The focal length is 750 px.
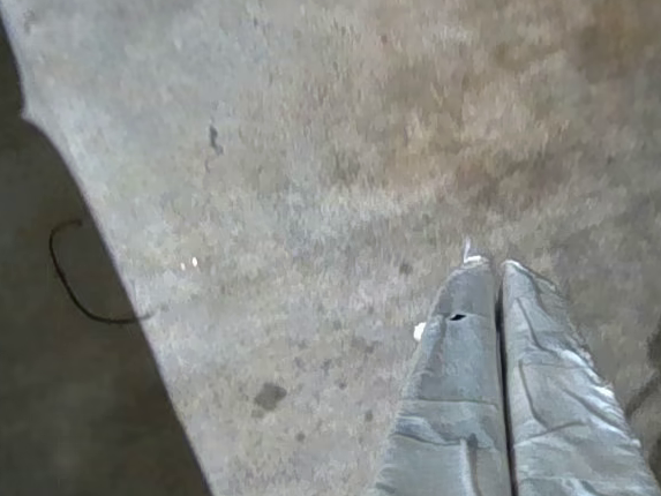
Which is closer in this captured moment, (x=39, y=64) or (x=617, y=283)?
(x=617, y=283)

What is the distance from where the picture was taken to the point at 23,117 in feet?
1.930

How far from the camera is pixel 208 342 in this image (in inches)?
22.11

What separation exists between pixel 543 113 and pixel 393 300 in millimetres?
171

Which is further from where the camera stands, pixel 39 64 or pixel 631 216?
pixel 39 64

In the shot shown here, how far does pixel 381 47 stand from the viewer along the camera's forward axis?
1.791ft

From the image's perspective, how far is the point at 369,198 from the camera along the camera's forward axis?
545mm

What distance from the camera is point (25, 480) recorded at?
582mm

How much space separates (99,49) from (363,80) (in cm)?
19.4

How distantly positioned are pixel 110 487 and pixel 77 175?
0.233 meters

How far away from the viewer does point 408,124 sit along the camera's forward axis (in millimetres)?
541

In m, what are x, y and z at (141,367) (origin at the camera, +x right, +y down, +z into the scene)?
(-0.139, 0.090, 0.570)

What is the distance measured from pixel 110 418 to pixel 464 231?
0.978 feet

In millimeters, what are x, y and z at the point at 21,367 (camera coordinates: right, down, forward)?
(-229, 91, 584)

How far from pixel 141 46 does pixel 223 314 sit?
0.661 feet

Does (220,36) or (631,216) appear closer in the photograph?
(631,216)

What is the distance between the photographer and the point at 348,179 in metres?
0.547

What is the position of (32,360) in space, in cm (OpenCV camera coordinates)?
(-22.0, 8.6, 58.3)

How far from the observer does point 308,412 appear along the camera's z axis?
54.8cm

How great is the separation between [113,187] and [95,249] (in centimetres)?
4.8

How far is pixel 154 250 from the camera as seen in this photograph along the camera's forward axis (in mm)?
570
